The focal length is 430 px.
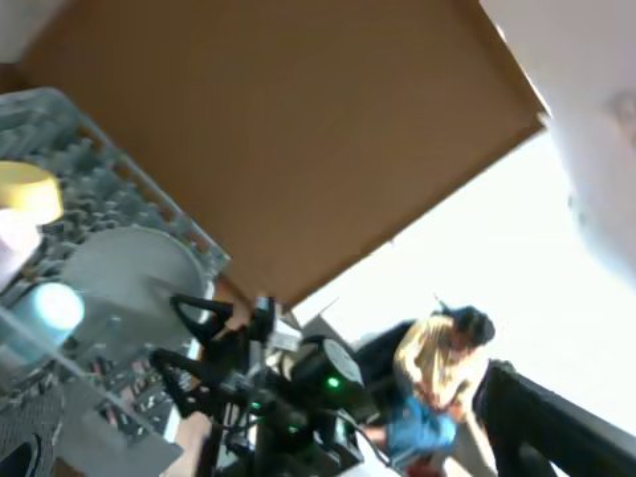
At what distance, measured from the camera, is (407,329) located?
2877 mm

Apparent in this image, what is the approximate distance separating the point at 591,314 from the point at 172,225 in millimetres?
3206

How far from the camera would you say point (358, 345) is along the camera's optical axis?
308.0cm

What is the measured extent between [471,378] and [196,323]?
2579 millimetres

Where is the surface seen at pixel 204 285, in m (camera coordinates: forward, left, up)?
(0.551, 0.149, -0.061)

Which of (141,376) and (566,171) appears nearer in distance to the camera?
(141,376)

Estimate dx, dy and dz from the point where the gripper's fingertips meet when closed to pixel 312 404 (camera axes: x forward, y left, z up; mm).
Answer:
(405, -2, -159)

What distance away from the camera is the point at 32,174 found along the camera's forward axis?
1.701 ft

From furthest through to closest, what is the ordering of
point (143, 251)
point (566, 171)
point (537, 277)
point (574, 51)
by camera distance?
point (537, 277), point (566, 171), point (574, 51), point (143, 251)

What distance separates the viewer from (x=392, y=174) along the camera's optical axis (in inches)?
38.49

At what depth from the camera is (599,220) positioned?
2.898 meters

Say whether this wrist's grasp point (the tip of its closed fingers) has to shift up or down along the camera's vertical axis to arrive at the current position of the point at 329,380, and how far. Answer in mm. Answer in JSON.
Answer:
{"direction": "down", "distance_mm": 125}

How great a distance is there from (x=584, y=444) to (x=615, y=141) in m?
3.208

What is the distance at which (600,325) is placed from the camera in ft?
10.371

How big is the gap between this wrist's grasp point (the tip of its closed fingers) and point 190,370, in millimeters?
356

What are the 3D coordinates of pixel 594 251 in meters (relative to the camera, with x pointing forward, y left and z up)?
(2.972, -1.790, -0.082)

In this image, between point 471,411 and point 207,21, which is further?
point 471,411

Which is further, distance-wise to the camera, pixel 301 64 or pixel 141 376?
pixel 301 64

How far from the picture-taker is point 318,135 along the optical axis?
93.5 cm

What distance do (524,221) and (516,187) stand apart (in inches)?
9.54

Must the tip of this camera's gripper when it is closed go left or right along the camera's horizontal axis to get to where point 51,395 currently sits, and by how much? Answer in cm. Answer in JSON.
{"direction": "left", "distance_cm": 4.6}

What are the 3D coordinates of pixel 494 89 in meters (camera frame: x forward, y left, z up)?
(0.924, -0.362, 0.308)

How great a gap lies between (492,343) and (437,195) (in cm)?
196.1

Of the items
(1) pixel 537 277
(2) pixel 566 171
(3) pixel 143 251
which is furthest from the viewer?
(1) pixel 537 277

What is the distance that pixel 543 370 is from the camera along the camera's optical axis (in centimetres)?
326.6

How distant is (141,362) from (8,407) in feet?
1.821

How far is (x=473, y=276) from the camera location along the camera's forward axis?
2.986 metres
